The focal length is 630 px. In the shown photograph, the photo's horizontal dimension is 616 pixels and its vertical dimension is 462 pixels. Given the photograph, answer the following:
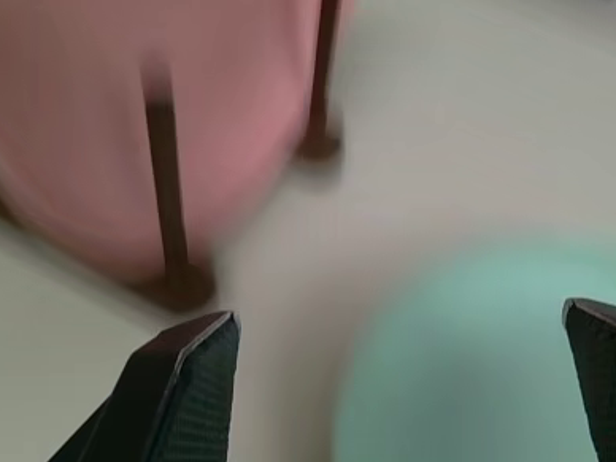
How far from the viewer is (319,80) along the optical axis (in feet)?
0.977

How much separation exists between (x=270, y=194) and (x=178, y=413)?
0.229 m

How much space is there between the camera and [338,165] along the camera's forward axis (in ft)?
1.031

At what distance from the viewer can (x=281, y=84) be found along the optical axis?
0.279 metres

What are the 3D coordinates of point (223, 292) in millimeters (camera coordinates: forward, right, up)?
(251, -34, -25)

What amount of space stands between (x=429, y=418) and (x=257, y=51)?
0.158 meters

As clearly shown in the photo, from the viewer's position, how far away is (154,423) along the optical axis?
66 millimetres

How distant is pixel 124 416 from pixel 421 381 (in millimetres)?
160

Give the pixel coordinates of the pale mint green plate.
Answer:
(513, 448)

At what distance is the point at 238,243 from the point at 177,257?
0.133 feet

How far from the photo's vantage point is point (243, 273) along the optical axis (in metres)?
0.260

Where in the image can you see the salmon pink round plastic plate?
(115,65)

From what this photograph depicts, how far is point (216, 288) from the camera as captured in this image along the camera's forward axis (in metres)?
0.250

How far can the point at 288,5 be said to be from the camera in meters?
0.265

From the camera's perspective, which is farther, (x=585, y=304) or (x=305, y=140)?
(x=305, y=140)

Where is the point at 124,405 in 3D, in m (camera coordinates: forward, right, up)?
(0.069, -0.020, -0.020)

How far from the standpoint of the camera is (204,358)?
0.265ft
